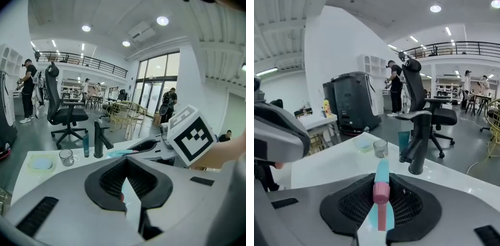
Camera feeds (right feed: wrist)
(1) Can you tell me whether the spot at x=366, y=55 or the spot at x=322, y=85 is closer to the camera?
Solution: The spot at x=322, y=85.
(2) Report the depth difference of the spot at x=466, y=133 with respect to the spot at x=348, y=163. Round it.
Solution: ~0.9 meters.
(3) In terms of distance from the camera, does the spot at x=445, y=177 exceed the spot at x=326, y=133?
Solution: No.
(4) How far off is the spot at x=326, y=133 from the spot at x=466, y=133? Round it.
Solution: ~2.6 meters.
